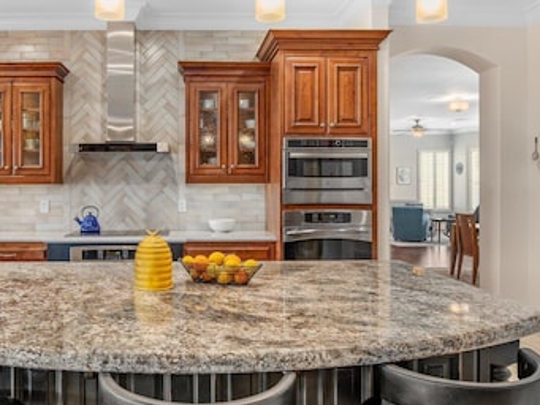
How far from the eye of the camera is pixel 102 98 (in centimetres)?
476

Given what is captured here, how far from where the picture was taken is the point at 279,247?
171 inches

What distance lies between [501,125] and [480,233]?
1120 millimetres

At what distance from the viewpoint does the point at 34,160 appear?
439cm

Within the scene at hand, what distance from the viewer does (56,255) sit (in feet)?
13.6

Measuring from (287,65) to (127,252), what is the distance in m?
2.03

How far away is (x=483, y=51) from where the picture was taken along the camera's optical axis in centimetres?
527

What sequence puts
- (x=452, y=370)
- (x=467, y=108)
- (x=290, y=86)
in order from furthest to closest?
(x=467, y=108) → (x=290, y=86) → (x=452, y=370)

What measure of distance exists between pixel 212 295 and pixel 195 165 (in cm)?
273

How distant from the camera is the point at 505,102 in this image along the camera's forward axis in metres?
5.34

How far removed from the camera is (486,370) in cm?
204

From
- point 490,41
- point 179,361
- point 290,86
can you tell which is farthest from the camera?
point 490,41

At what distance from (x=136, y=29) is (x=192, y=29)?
539 millimetres

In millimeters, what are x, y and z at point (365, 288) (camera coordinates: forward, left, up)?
(2279, -383, -357)

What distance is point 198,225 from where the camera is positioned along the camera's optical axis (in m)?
4.98

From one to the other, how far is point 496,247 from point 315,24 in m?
2.82

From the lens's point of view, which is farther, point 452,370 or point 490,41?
point 490,41

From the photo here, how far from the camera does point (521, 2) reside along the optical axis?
16.5ft

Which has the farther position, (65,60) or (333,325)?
(65,60)

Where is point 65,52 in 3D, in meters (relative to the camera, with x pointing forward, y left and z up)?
(4.70, 1.98, 1.46)

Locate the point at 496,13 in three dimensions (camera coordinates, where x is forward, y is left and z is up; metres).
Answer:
(5.21, -2.12, 1.81)

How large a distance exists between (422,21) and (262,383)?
163 centimetres
